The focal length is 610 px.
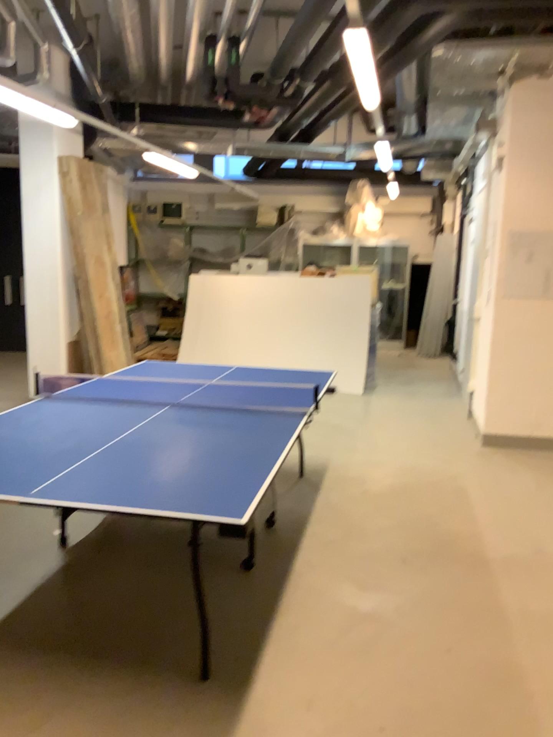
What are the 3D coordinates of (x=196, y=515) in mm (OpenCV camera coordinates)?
(-257, 502, 1977)

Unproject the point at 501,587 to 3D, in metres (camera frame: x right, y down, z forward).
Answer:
(1.11, 1.11, 2.99)

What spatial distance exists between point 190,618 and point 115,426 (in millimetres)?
914

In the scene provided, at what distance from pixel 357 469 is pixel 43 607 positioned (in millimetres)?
2552

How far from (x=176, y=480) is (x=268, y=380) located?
127cm

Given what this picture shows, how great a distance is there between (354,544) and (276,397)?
97 centimetres

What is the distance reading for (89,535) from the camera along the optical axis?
11.1 ft

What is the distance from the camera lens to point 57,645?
2.45 meters

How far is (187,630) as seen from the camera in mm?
2557

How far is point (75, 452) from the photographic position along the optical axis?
8.20 feet

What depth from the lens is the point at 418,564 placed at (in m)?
3.18

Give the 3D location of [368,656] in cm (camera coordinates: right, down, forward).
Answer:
(37, 117, 242)

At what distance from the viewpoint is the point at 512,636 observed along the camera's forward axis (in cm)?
259

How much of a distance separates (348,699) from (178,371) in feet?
7.19

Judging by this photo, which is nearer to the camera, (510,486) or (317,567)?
(317,567)

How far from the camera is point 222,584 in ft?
9.62

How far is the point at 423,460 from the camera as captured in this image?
16.0 feet

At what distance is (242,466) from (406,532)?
1.62m

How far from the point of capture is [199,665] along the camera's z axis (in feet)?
7.65
